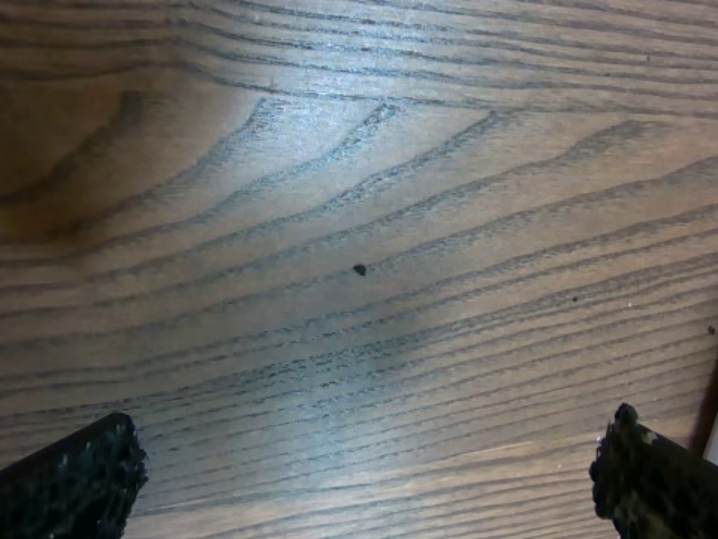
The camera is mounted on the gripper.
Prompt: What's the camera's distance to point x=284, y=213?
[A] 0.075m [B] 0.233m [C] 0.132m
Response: [C] 0.132m

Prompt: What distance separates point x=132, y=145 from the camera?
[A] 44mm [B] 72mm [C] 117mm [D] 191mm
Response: [C] 117mm

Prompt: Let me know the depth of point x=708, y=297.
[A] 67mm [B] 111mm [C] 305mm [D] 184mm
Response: [D] 184mm

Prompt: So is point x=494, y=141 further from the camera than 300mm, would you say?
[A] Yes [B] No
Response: [B] No

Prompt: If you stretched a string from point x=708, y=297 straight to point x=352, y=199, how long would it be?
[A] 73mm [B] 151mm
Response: [B] 151mm

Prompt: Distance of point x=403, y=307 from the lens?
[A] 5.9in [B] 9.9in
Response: [A] 5.9in

